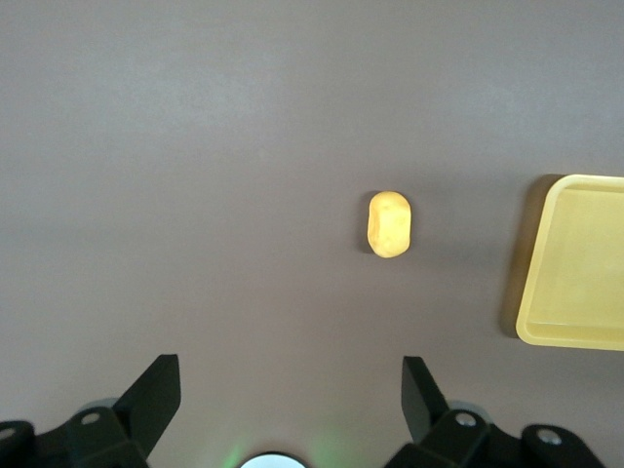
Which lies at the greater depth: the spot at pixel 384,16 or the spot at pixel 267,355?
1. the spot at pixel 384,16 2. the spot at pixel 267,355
2.
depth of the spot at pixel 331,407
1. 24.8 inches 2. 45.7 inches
1.
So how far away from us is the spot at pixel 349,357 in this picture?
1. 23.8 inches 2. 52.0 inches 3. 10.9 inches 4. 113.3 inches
1.
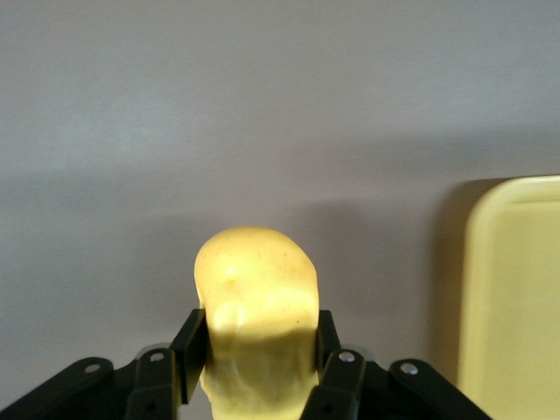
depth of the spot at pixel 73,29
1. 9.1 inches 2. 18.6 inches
1.
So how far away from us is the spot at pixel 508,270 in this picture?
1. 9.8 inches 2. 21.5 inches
1.
